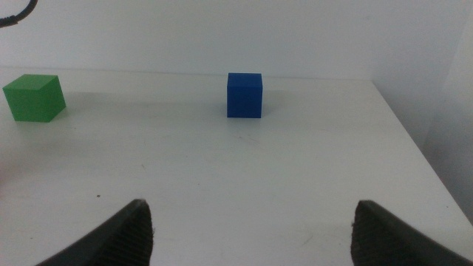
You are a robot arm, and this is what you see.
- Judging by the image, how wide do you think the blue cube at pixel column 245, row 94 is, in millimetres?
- 49 millimetres
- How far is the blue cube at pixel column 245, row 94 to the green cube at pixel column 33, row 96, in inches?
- About 11.4 inches, straight-line.
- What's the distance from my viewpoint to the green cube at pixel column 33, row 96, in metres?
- Somewhere near 0.456 metres.
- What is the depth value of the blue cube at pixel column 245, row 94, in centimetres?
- That's 47.2 centimetres.
